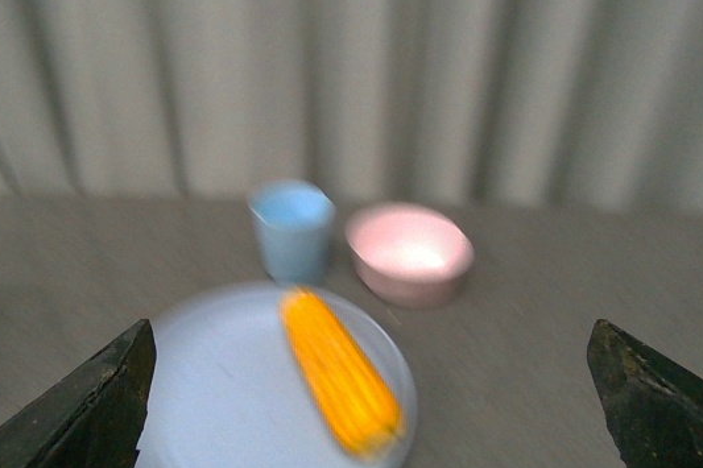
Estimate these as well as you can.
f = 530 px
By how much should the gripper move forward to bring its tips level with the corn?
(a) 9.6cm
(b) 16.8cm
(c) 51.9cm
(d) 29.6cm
(b)
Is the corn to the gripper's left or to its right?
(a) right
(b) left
(a)
